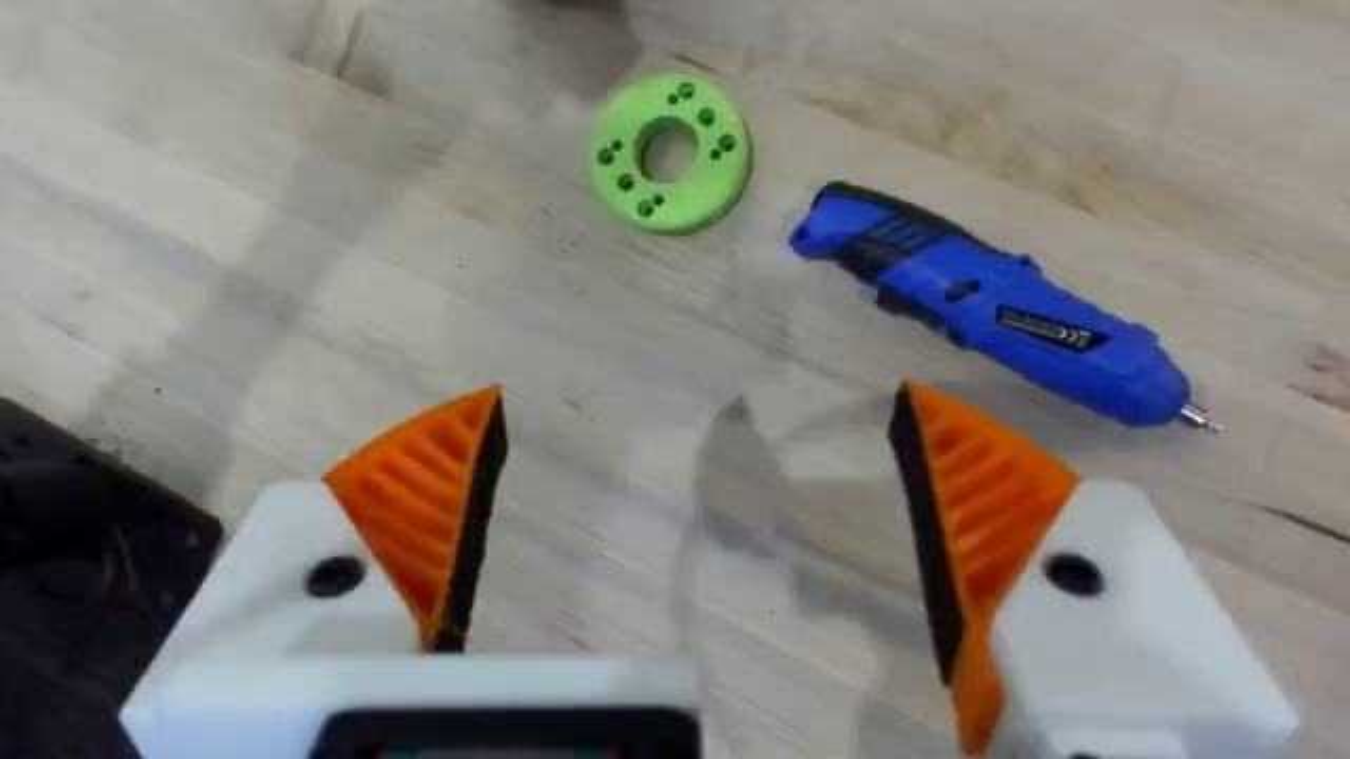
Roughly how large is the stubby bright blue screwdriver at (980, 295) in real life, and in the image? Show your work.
Actual size ≈ 19.9 cm
Edge pixels: (810, 212), (1191, 398)
Size in pixels = √((1191 - 810)² + (398 - 212)²) = 424 px
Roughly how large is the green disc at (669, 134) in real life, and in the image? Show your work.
Actual size ≈ 8.8 cm
Edge pixels: (669, 74), (669, 232)
Size in pixels = 232 - 74 = 158 px
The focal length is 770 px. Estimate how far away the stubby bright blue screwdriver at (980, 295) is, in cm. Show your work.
Distance = focal length × actual size / size in pixels = 770 × 19.9 / 424 = 36.1 cm
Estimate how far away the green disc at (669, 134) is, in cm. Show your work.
Distance = focal length × actual size / size in pixels = 770 × 8.8 / 158 = 42.9 cm
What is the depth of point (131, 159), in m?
0.52
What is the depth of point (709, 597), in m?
0.44
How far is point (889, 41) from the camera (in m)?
0.43
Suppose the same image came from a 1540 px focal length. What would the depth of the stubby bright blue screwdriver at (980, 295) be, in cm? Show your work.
Distance = focal length × actual size / size in pixels = 1540 × 19.9 / 424 = 72.3 cm
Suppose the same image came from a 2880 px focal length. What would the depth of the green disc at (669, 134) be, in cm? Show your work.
Distance = focal length × actual size / size in pixels = 2880 × 8.8 / 158 = 160.4 cm
